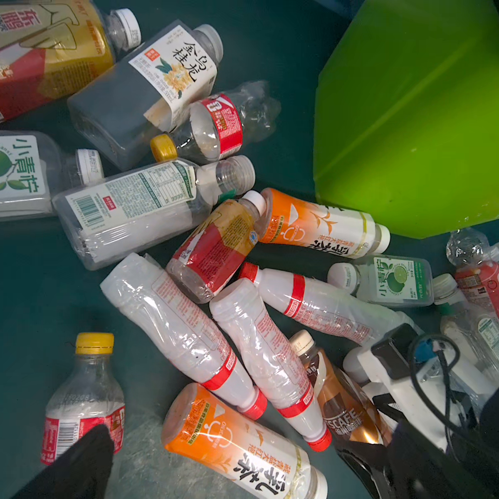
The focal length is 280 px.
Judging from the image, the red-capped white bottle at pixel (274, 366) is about 0.205 meters long.
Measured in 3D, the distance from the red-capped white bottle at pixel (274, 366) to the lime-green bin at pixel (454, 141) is 0.253 meters.
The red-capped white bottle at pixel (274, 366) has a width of 0.050 meters.
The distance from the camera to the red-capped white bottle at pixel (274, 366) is 0.282 meters.
